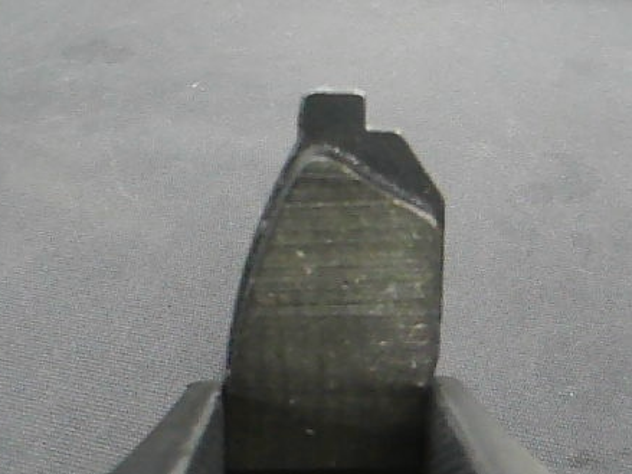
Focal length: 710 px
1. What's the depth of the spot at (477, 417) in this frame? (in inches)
Depth: 4.1in.
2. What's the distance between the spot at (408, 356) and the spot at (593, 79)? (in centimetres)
~55.0cm
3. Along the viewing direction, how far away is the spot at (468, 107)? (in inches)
That's 22.7in.
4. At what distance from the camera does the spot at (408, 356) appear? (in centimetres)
Roughly 11.5cm from the viewpoint.
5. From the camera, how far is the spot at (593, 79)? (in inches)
The camera is 23.5in from the spot at (593, 79).
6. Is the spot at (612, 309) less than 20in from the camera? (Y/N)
Y
